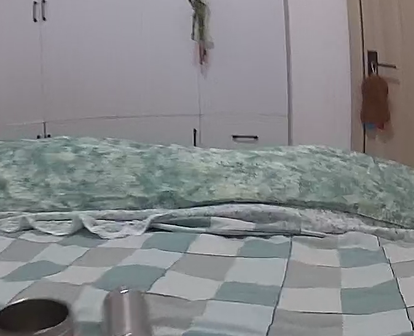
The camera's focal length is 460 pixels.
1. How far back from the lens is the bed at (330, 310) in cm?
62
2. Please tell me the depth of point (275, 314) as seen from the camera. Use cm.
62
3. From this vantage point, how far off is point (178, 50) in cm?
222
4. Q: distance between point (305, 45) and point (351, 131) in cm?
45
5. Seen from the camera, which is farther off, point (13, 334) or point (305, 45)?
point (305, 45)
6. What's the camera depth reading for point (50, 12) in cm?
231
